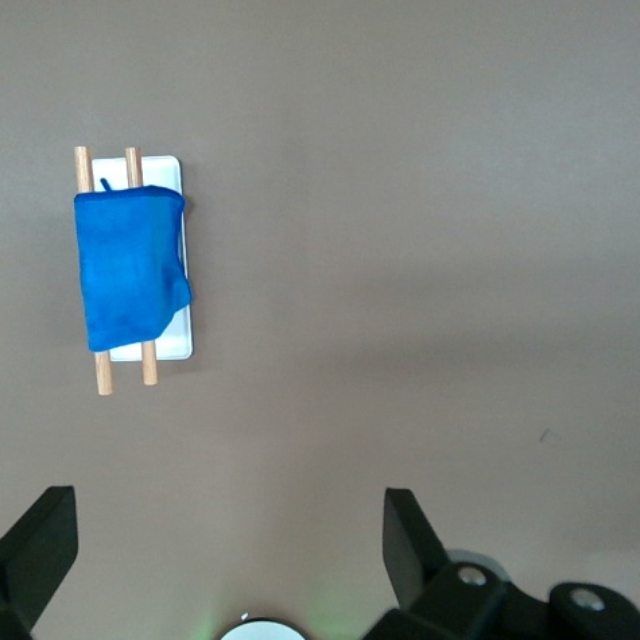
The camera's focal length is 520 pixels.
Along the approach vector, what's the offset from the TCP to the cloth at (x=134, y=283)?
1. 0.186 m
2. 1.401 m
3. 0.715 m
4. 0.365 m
4
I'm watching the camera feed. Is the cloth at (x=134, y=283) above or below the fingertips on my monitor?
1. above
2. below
1
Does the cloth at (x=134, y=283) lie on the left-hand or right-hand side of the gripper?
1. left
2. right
1
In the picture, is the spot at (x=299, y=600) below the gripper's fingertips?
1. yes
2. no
1
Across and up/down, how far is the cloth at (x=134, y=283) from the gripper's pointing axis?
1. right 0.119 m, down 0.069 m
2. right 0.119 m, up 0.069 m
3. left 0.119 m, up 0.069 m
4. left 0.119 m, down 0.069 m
3
